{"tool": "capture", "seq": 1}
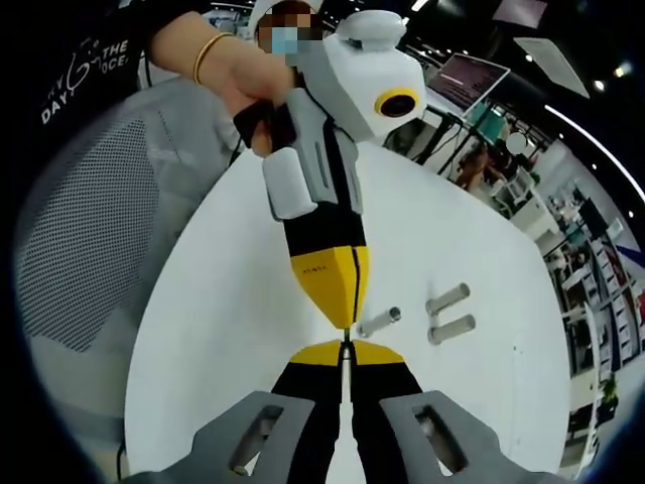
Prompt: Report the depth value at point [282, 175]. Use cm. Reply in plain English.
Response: Approximately 8.9cm.

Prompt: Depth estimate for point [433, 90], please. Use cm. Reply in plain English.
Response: I'd estimate 56.3cm.

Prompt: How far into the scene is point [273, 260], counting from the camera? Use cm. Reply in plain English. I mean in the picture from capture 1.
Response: About 23.5cm.

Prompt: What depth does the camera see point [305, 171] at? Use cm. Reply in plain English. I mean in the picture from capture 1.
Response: Looks like 8.9cm.

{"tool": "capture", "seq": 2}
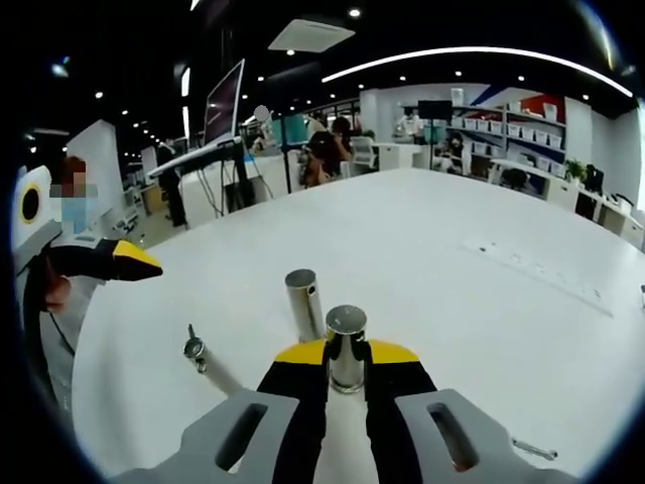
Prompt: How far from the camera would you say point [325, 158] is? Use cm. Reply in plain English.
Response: That's 221.9cm.

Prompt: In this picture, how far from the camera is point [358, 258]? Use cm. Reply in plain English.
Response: Roughly 26.5cm.

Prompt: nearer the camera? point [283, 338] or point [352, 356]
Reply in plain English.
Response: Point [352, 356].

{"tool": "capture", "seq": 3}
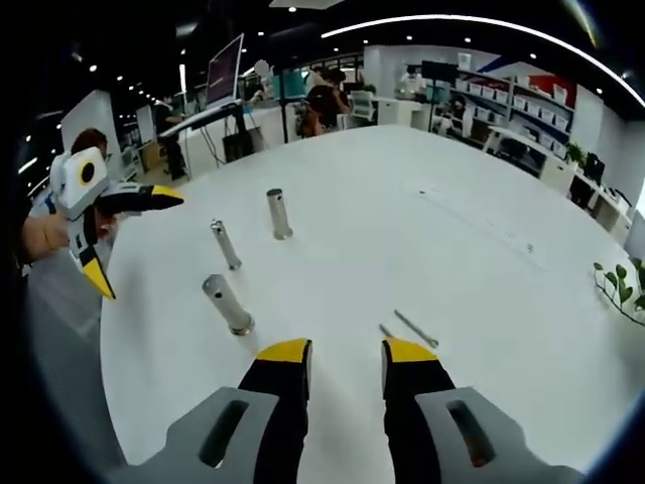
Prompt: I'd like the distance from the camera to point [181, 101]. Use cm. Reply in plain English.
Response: Roughly 287.3cm.

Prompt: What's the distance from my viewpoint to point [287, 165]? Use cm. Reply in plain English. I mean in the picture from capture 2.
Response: I'd say 168.7cm.

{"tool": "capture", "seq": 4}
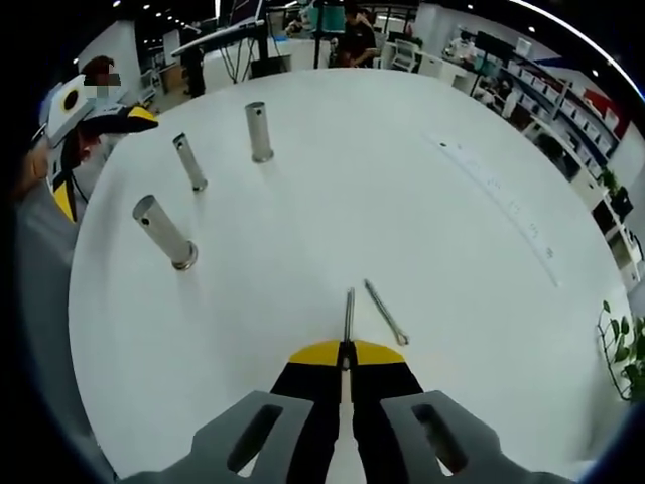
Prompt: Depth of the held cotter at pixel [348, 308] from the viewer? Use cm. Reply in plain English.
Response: Its depth is about 13.8cm.

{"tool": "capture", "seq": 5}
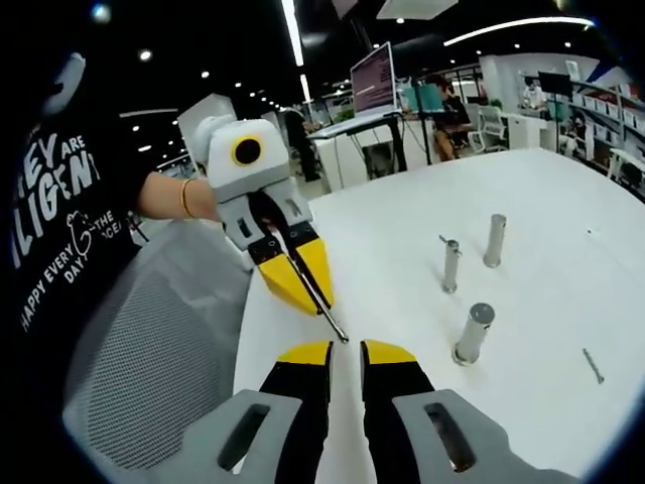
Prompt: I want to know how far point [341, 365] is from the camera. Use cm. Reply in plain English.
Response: About 18.2cm.

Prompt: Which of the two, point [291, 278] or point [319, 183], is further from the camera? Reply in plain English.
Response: It would be point [319, 183].

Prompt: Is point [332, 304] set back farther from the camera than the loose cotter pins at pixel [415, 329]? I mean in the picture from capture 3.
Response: Yes.

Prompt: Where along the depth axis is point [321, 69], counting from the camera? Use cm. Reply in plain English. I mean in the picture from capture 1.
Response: Roughly 8.0cm.

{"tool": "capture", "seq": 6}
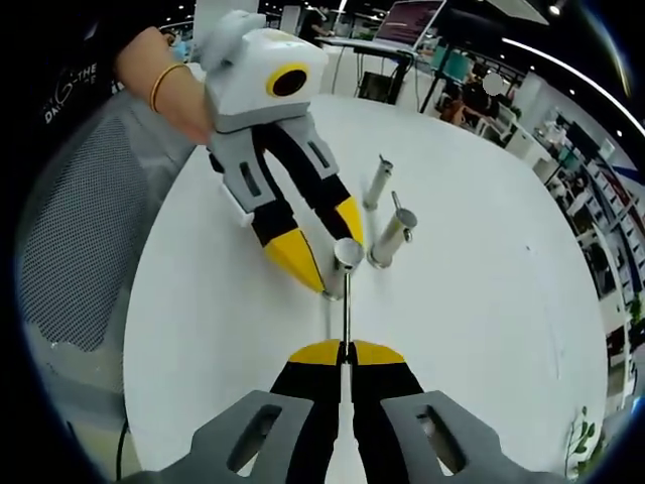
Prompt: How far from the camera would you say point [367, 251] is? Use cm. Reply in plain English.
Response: It's 21.5cm away.

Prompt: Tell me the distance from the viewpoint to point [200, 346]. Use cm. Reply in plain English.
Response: Its depth is about 13.6cm.

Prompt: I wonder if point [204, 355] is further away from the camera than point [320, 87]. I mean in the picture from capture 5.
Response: No.

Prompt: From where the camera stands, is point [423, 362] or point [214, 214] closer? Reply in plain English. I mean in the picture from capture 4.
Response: Point [423, 362].

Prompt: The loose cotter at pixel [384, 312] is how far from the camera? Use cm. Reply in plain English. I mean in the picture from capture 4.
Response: Somewhere near 13.7cm.

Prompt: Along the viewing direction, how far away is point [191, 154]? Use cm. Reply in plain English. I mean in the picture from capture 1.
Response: 23.4cm from the camera.

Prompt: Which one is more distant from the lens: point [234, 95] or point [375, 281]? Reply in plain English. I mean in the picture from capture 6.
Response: That would be point [375, 281].

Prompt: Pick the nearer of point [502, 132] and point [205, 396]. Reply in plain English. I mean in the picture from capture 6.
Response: Closer: point [205, 396]

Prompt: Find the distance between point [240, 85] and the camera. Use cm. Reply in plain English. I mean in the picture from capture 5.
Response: I'd estimate 324.8cm.

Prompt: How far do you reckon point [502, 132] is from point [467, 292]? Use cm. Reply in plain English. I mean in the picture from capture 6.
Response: Roughly 383.3cm.

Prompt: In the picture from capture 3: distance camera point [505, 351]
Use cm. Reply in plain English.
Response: Estimated at 14.1cm.

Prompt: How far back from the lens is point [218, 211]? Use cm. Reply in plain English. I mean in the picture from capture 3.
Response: About 33.9cm.

